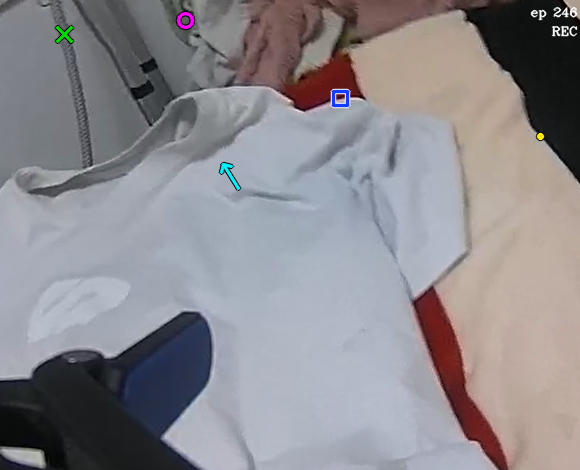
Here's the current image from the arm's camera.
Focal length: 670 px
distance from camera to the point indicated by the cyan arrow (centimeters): 54.4
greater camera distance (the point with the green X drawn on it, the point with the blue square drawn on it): point with the green X drawn on it
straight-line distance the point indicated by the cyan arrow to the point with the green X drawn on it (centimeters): 104.6
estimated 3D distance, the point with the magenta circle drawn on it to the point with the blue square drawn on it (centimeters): 96.1
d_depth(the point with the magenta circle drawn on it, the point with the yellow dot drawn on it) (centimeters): 98.3
